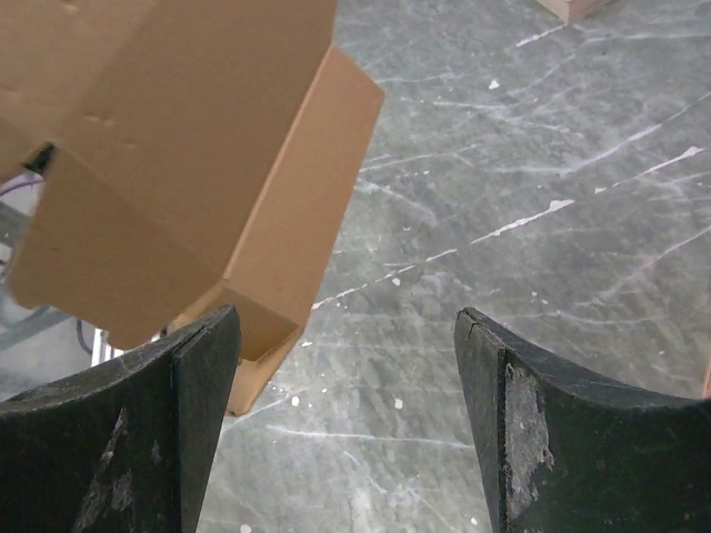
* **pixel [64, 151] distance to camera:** 14.0 cm
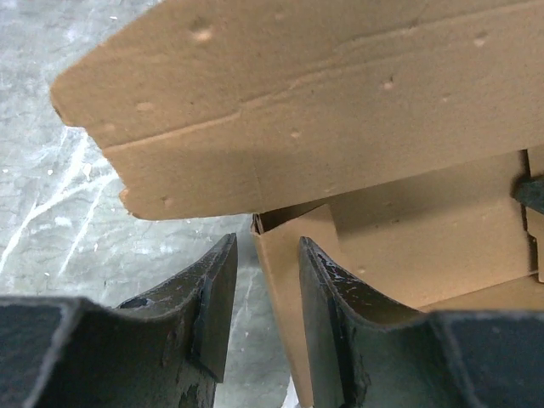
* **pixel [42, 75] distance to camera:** 19.1 cm
